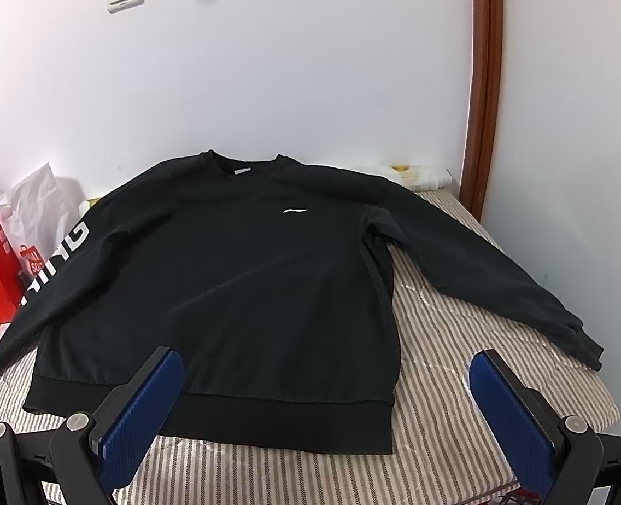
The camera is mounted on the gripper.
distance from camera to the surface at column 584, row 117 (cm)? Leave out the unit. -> 39.4
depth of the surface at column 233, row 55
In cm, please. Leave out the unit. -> 60.3
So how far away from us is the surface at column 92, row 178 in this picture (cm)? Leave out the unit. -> 71.0
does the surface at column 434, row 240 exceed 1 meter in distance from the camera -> no
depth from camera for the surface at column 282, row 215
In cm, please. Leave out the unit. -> 64.9
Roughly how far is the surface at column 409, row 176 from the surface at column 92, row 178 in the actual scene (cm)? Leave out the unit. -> 75.6
